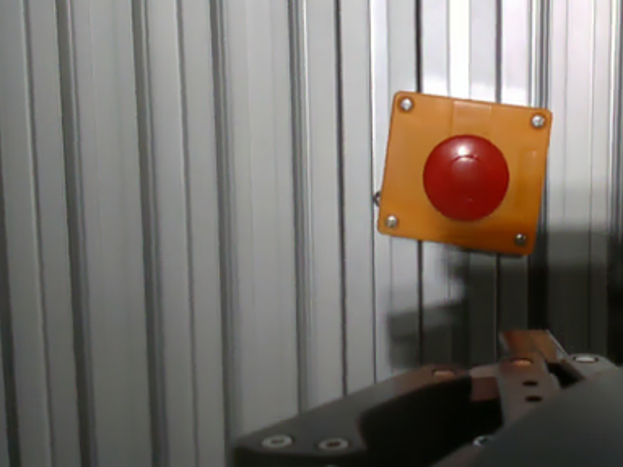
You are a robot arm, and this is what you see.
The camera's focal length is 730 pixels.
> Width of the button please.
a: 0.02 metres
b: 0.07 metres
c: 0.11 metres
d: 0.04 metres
d
